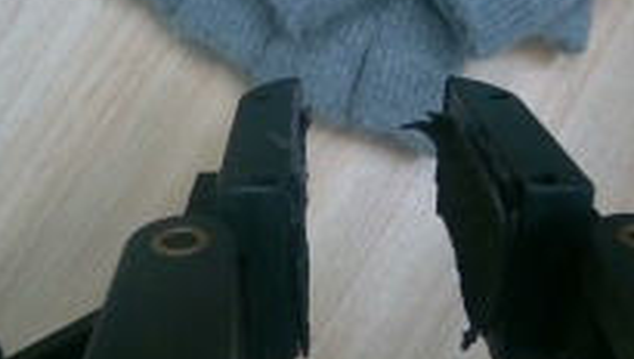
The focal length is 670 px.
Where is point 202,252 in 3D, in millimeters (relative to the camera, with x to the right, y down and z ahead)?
(-12, 8, 74)

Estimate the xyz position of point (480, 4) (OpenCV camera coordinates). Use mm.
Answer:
(39, -42, 157)

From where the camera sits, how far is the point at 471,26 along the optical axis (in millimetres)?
156

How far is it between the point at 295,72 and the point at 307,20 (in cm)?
1.2

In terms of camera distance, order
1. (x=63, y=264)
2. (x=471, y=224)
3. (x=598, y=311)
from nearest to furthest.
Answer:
1. (x=598, y=311)
2. (x=471, y=224)
3. (x=63, y=264)

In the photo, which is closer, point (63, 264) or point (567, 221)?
point (567, 221)

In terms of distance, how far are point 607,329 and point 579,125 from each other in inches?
4.63

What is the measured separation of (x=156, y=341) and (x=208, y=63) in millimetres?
105

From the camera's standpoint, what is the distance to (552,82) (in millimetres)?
174

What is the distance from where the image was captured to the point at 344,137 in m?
0.16

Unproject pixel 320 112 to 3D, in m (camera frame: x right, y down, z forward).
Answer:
(0.001, -0.016, 0.155)

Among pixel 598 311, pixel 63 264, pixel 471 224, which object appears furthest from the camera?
pixel 63 264

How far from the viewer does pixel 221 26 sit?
0.15m

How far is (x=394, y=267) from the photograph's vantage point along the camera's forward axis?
16.4 centimetres

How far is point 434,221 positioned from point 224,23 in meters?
0.07

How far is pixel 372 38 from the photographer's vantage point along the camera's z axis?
156 mm

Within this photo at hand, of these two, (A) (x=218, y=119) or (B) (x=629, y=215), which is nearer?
(B) (x=629, y=215)

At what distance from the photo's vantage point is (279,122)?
96 mm

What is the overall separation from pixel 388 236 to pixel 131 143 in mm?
64

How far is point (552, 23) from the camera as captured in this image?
0.535ft

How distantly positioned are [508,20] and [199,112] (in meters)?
0.08

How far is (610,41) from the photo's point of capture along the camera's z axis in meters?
0.18

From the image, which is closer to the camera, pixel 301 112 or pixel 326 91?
pixel 301 112
